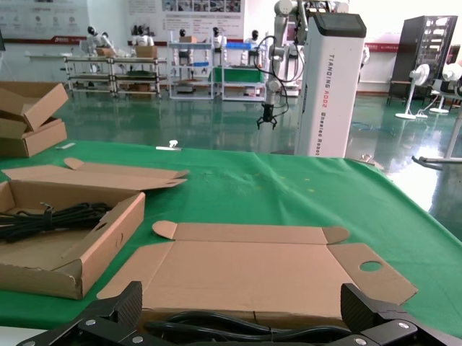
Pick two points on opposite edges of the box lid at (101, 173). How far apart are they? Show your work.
True span ≈ 30.9 cm
Edges: (23, 167), (183, 181)
Span in the image = √((183 − 23)² + (181 − 167)²) = 161 px
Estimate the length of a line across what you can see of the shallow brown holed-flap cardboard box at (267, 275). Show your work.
True span ≈ 33.5 cm
Edges: (119, 270), (406, 280)
Span in the image = √((406 − 119)² + (280 − 270)²) = 287 px
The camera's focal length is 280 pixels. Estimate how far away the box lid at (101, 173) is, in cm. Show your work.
Depth = focal length × true span / span in the image = 280 × 30.9 / 161 = 53.7 cm
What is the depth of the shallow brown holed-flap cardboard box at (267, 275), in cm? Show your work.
Depth = focal length × true span / span in the image = 280 × 33.5 / 287 = 32.7 cm
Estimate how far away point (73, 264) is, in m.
0.295
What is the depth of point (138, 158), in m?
0.709
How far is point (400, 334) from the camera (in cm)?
9.0
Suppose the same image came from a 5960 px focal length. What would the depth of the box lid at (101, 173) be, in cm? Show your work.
Depth = focal length × true span / span in the image = 5960 × 30.9 / 161 = 1143.9 cm
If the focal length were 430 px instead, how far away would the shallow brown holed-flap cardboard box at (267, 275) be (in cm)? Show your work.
Depth = focal length × true span / span in the image = 430 × 33.5 / 287 = 50.2 cm
